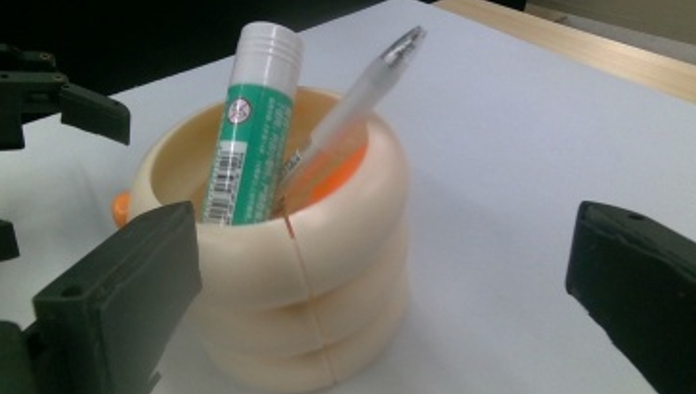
Q1. What is the distance between the camera and pixel (603,190)?
A1. I'd say 24.7 cm.

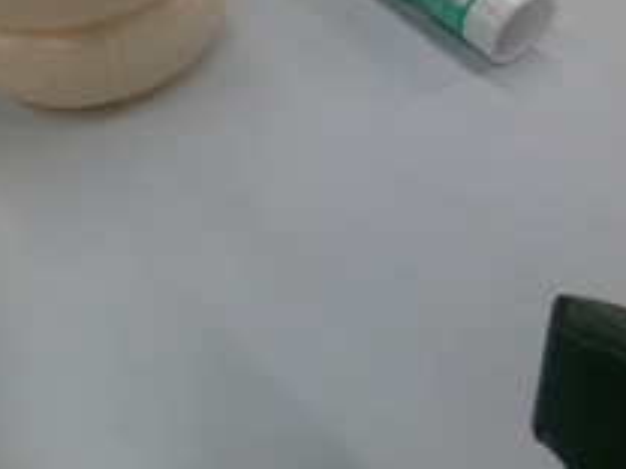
Q2. What is the distance between the camera and pixel (401,299)?
A2. I'd say 18.1 cm.

